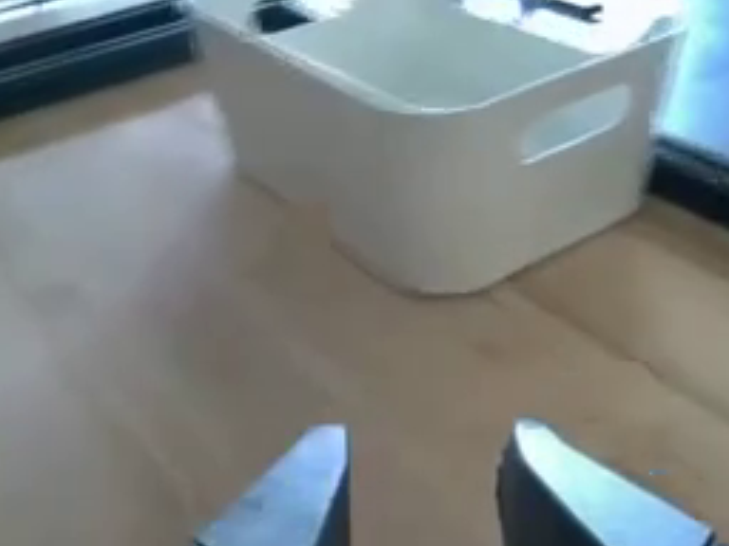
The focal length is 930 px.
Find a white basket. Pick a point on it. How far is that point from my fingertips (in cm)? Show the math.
Where the fingertips would meet: pixel (437, 461), depth ≈ 10.9 cm
White basket: pixel (428, 120), depth ≈ 30.3 cm
Ahead = object depth − fingertip depth = 30.3 − 10.9 = 19.4 cm
Right of the fingertips ≈ 1.6 cm
Down from the fingertips ≈ -7.9 cm
Total distance = √(ahead² + right² + down²) = √(19.4² + 1.6² + (-7.9)²) = 21.0 cm
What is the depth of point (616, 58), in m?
0.333
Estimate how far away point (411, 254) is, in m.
0.348
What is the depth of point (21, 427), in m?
0.313
